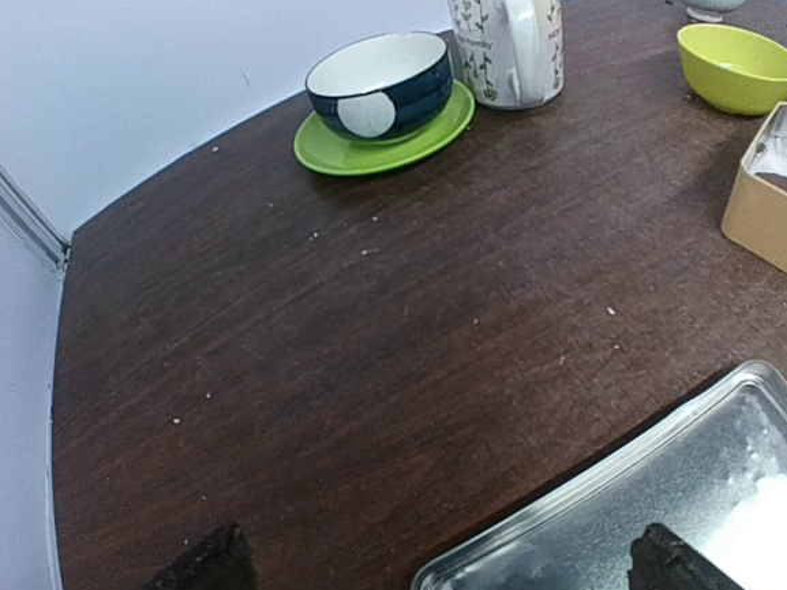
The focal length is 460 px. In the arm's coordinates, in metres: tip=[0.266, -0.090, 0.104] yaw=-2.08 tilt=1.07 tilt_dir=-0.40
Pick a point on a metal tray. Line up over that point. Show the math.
Metal tray: pixel (739, 471)
Where the gripper would land: (485, 581)
Offset right in the picture ≈ 0.116 m
Offset up in the picture ≈ 0.032 m
Picture right, in the arm's axes = (cos(yaw), sin(yaw)) = (cos(-2.08), sin(-2.08)) = (-0.487, -0.873)
Picture up, in the arm's axes = (-sin(yaw), cos(yaw)) = (0.873, -0.487)
Move = offset right × picture right + offset up × picture up = 0.116 × (-0.487, -0.873) + 0.032 × (0.873, -0.487) = (-0.029, -0.117) m
New position = tip + move = (0.266, -0.090) + (-0.029, -0.117) = (0.237, -0.207) m
Length of the move = √((-0.029)² + (-0.117)²) = 0.121 m
Already lined up (within 0.02 m)? 0.121 ≥ 0.02, so no
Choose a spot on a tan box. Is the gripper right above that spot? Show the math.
Tan box: pixel (767, 219)
Where the gripper would land: (485, 581)
Offset right in the picture ≈ 0.171 m
Offset up in the picture ≈ 0.153 m
Picture right, in the arm's axes = (cos(yaw), sin(yaw)) = (cos(-2.08), sin(-2.08)) = (-0.487, -0.873)
Picture up, in the arm's axes = (-sin(yaw), cos(yaw)) = (0.873, -0.487)
Move = offset right × picture right + offset up × picture up = 0.171 × (-0.487, -0.873) + 0.153 × (0.873, -0.487) = (0.050, -0.224) m
New position = tip + move = (0.266, -0.090) + (0.050, -0.224) = (0.316, -0.314) m
Length of the move = √(0.050² + (-0.224)²) = 0.230 m
Lined up (within 0.02 m)? 0.230 ≥ 0.02, so no
